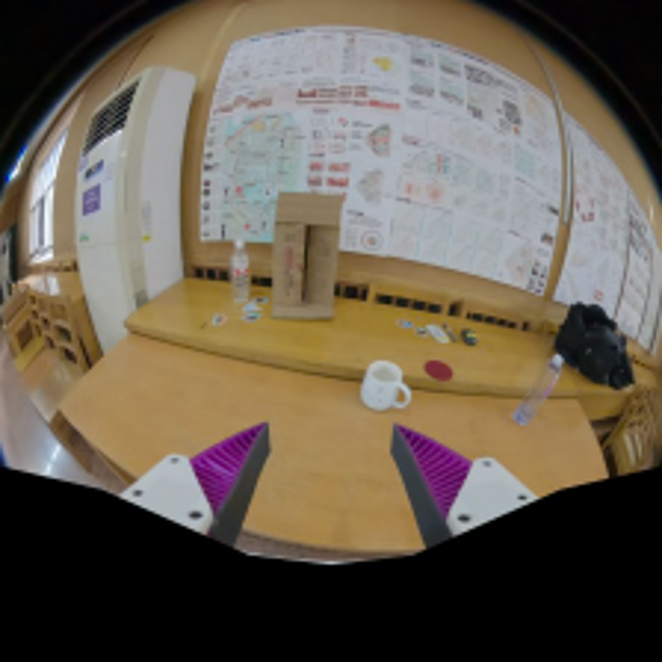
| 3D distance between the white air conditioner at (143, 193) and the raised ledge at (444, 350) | 121.9 cm |
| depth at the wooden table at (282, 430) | 52.7 cm |
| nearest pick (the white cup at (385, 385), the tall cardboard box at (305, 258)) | the white cup |
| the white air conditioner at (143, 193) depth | 65.2 cm |
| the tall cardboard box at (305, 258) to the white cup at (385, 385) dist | 55.3 cm |
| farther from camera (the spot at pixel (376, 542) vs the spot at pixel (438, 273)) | the spot at pixel (438, 273) |
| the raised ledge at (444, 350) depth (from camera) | 79.2 cm |
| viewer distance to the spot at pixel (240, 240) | 84.1 cm |
